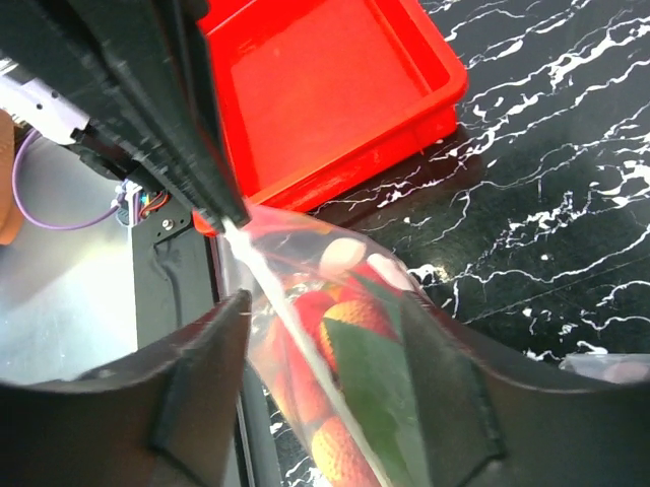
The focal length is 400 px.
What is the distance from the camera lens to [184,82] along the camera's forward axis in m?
0.119

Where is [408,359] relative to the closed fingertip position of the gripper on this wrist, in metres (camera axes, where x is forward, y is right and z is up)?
(-0.006, 0.030, -0.021)

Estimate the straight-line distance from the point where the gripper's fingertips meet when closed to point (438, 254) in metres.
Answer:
0.243

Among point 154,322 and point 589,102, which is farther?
point 154,322

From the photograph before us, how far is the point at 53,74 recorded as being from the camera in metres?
0.099

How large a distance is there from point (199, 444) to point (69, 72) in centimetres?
9.8

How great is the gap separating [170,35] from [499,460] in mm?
134

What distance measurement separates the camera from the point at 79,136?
435 millimetres

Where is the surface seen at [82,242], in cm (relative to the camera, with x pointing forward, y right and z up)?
(60.9, -38.0, 0.8)

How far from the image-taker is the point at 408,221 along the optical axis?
39.3cm

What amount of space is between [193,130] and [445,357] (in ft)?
0.309

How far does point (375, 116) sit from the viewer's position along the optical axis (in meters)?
0.450

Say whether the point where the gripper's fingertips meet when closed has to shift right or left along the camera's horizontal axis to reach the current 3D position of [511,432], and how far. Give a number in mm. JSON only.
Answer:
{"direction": "right", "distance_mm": 31}

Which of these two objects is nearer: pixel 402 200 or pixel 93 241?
pixel 402 200

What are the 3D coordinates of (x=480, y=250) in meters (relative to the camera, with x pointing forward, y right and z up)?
(0.354, 0.135, -0.002)

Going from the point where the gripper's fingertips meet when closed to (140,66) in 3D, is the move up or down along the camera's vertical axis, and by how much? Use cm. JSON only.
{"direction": "up", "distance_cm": 6.7}

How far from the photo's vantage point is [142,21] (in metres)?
0.098

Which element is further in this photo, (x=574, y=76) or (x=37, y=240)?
(x=37, y=240)

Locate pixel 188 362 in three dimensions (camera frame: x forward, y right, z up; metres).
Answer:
(0.086, -0.031, -0.025)

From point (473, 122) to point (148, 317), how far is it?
0.437m

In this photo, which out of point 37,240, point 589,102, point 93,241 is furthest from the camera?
point 37,240

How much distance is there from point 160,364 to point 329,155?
0.995 ft

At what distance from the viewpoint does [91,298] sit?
0.556 meters

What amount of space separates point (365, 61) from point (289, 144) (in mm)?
137

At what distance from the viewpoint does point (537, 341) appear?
31.2cm

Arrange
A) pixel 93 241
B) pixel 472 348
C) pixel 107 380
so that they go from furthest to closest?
pixel 93 241, pixel 472 348, pixel 107 380

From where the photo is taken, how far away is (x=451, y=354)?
92mm
